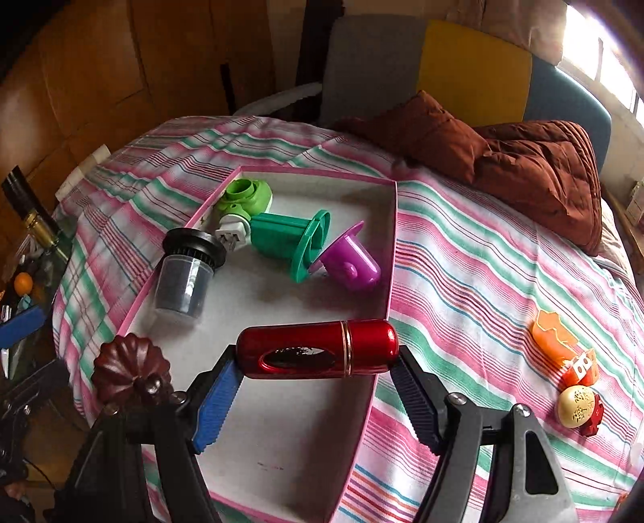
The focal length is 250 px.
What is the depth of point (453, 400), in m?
0.069
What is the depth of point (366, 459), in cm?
12.5
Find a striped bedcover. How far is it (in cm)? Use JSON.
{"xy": [475, 271], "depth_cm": 20.8}
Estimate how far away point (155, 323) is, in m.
0.185
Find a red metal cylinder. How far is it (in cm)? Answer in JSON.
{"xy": [334, 349], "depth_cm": 10.0}
